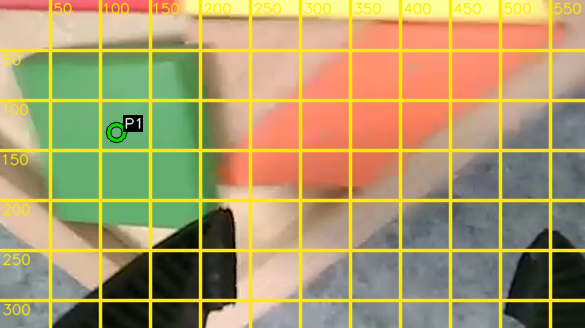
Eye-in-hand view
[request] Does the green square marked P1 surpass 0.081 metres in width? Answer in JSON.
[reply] {"answer": false}
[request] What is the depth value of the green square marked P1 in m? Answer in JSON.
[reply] {"answer_m": 0.127}
